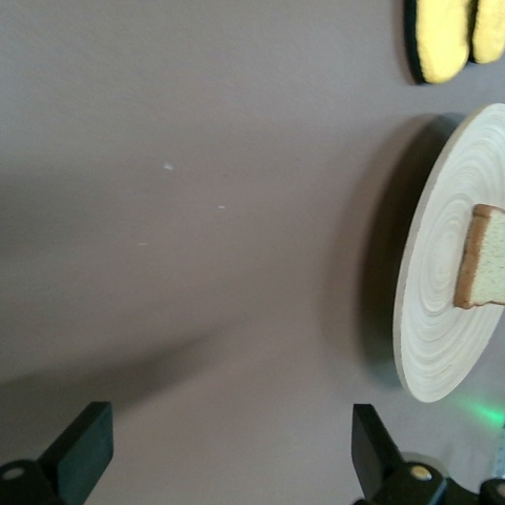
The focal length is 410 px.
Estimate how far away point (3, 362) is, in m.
0.16
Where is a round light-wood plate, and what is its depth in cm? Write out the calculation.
Location: (484, 162)
Edge pixels: (422, 400), (499, 104)
Span in pixels = √((499 − 422)² + (400 − 104)²) = 306 px
Actual span ≈ 27.0 cm
Depth = focal length × actual span / span in pixels = 410 × 27.0 / 306 = 36.2 cm
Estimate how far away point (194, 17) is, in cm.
18.3
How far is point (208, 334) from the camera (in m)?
0.23
